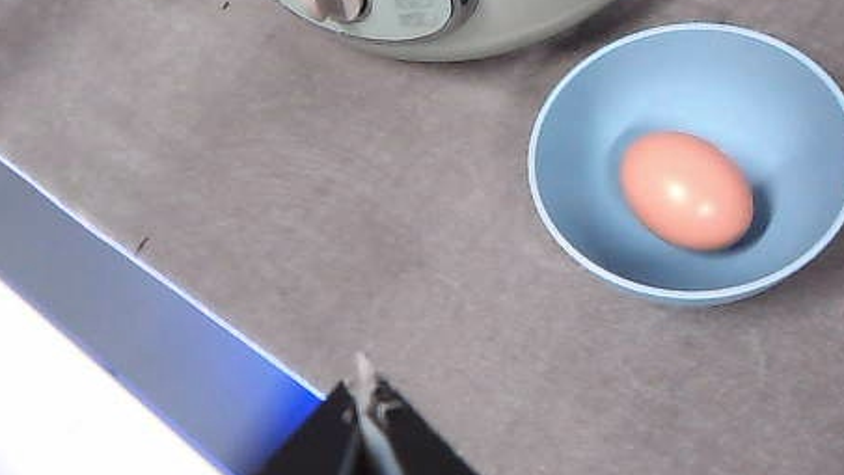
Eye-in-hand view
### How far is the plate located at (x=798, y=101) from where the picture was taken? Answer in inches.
13.2 in

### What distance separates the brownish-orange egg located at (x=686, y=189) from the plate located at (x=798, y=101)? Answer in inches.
2.2 in

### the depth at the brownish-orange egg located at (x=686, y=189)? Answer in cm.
34.0 cm

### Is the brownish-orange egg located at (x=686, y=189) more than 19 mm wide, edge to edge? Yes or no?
Yes

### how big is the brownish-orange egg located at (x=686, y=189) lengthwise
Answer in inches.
2.3 in

